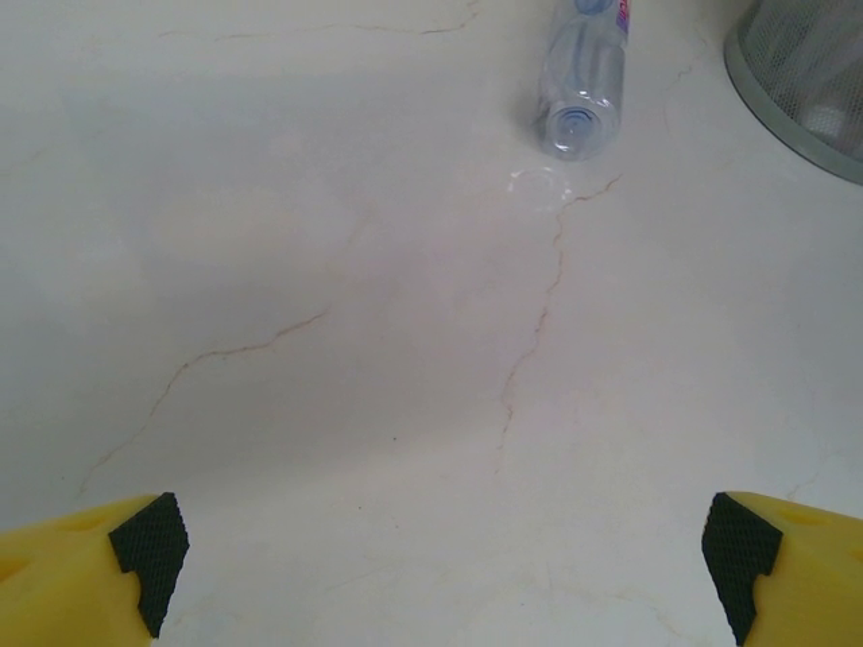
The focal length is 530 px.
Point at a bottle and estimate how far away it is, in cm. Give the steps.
Position in the image: (583, 74)
Edges: (541, 75), (623, 82)
Span in pixels = sqrt((623 - 541)^2 + (82 - 75)^2) = 82 px
Actual span ≈ 5.3 cm
Distance = focal length * actual span / span in pixels = 530 * 5.3 / 82 = 34.3 cm
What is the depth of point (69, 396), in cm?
22.5
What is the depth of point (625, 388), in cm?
29.1
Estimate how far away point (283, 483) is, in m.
0.230
